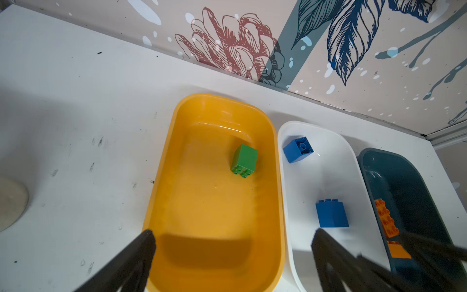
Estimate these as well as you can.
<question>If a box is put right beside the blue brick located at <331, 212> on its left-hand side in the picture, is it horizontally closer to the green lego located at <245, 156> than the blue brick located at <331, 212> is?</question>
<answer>Yes</answer>
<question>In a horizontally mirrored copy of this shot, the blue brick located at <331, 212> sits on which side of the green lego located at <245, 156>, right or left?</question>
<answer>Left</answer>
